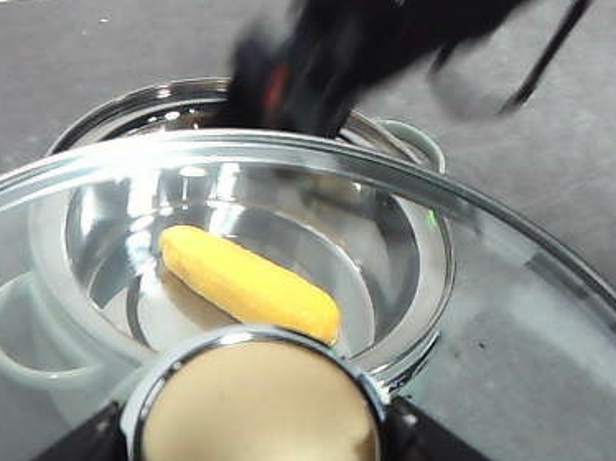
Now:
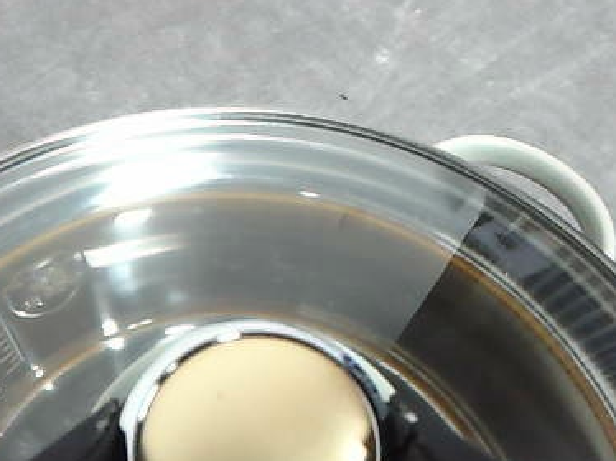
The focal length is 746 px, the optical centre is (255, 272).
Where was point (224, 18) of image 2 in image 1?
hidden
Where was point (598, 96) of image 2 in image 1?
[502, 166]
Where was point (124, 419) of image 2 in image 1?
on the gripper
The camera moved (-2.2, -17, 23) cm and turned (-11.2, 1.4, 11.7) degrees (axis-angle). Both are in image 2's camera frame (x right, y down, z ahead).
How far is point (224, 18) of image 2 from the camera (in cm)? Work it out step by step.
In image 1: hidden, so can't triangulate
Depth by eye ≈ 44.4 cm
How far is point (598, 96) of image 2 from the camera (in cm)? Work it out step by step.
In image 1: (502, 166)
Lens distortion: small
Corrected for the turn = (502, 166) rotated by (11.2, -1.4, -11.7) degrees = (452, -36)
Shift in x = 452 − 598 = -146 px
Pixels from centre = 452 − 255 = 197 px
Depth = (focal length × move right − pixels from centre × move ahead) / shift = (746 × (-2.2) − 197 × 23) / (-146) = (-1641.2 − 4531) / (-146) = -6172.2 / (-146) = 42.3 cm
